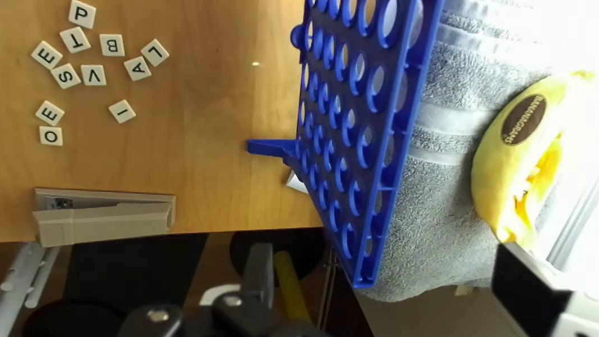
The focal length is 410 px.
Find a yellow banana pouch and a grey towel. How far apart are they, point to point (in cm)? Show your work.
Yellow banana pouch: at (517, 157), depth ≈ 41.2 cm
Grey towel: at (493, 58), depth ≈ 37.9 cm
Offset across the image ≈ 9.5 cm
Depth offset = 41.2 - 37.9 = 3.3 cm
Straight-line distance = sqrt(offset across the image^2 + depth offset^2) = sqrt(9.5^2 + 3.3^2) = 10.1 cm
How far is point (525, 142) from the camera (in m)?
0.406
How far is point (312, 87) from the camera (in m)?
0.362
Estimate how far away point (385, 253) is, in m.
0.510
